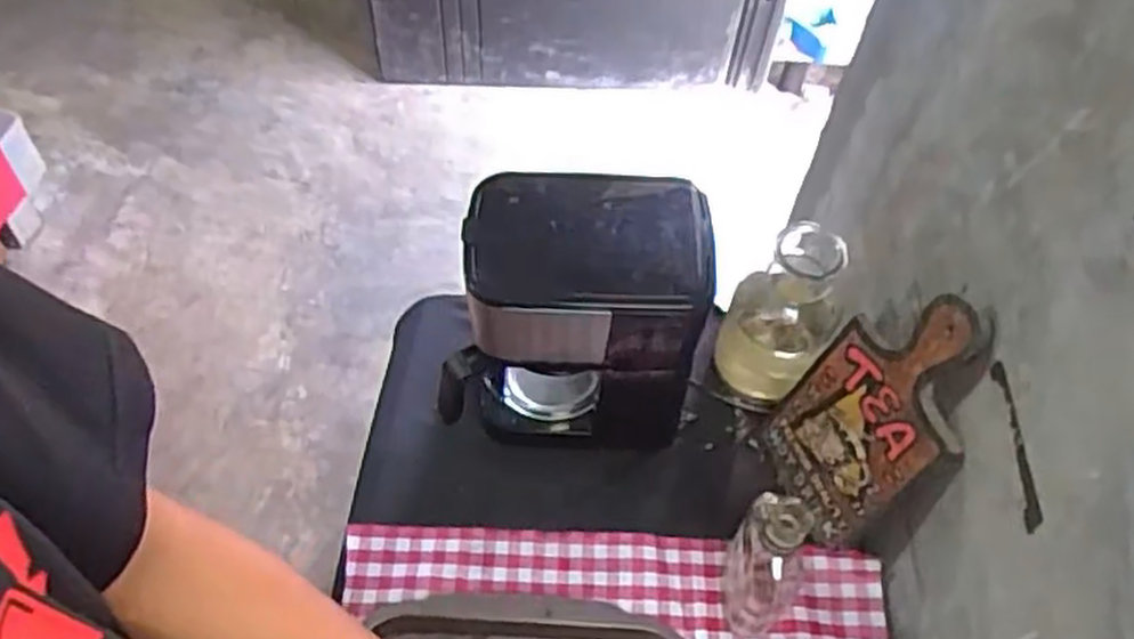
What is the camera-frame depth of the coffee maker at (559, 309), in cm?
80.3
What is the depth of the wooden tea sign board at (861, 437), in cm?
75.1
